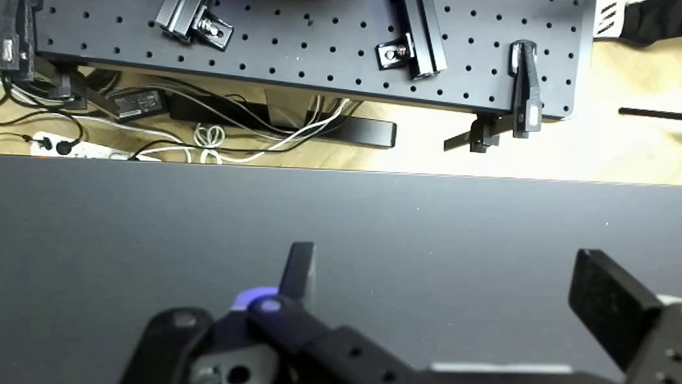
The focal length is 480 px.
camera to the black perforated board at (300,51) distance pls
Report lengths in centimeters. The estimated depth of the black perforated board at (300,51) from the camera is 56.4 cm.
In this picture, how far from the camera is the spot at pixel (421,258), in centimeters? The camera sees the spot at pixel (421,258) at a depth of 58.9 cm.
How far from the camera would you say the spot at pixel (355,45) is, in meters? The spot at pixel (355,45) sits 0.572 m from the camera.
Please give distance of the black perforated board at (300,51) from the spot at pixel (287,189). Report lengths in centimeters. A string stretched from the black perforated board at (300,51) to the spot at pixel (287,189) would measure 16.2 cm.
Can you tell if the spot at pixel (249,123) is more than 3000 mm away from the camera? No
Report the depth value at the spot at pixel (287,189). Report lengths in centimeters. The estimated depth of the spot at pixel (287,189) from the camera is 56.9 cm.
